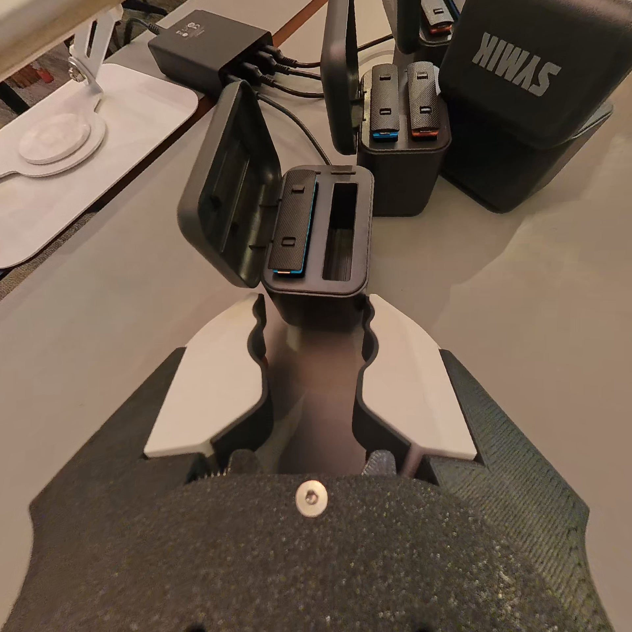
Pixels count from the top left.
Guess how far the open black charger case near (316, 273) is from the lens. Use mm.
113mm.
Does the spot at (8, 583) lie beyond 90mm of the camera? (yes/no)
yes
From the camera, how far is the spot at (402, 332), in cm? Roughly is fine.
Looks like 10cm.
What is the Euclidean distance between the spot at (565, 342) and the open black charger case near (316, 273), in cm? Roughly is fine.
About 14cm apart.
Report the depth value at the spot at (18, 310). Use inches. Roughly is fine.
Its depth is about 7in.
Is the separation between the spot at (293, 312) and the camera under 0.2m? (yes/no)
yes
